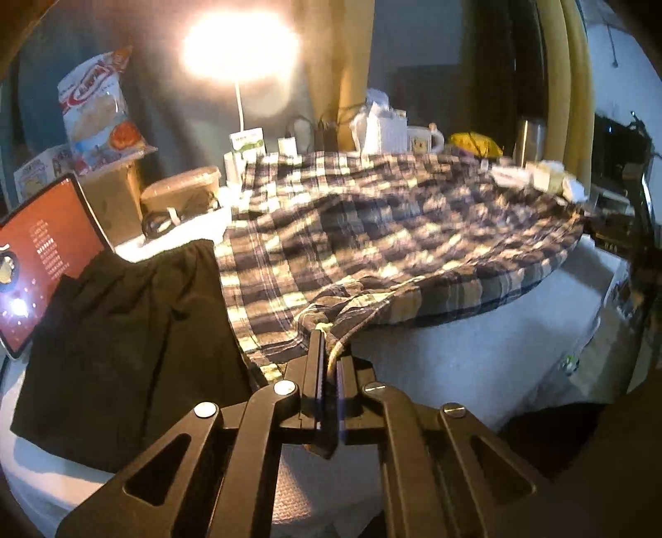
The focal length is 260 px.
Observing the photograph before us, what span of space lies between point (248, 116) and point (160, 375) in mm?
517

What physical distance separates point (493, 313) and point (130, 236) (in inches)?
21.50

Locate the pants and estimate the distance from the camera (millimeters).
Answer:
[372, 232], 288 millimeters

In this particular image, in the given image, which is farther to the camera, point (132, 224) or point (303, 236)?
point (132, 224)

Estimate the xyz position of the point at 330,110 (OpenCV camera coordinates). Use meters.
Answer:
(0.003, -0.384, 0.517)

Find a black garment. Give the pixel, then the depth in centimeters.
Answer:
(123, 323), 18.2 centimeters

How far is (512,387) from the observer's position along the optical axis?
13.8 centimetres

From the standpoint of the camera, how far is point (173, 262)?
24.7cm

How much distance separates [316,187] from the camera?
44.7 centimetres

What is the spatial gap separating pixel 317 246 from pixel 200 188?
29.5 centimetres

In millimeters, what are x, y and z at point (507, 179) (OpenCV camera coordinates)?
(432, -223, 472)

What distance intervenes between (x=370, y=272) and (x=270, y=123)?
440mm

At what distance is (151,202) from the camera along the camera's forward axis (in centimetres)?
37.2

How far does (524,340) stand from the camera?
0.169m

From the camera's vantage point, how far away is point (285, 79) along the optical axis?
1.328 feet

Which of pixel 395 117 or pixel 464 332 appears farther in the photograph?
pixel 395 117

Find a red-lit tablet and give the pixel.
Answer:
(41,248)

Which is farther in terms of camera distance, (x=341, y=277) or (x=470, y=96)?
(x=470, y=96)

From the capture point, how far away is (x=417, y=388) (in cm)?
15.2

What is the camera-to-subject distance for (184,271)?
236mm
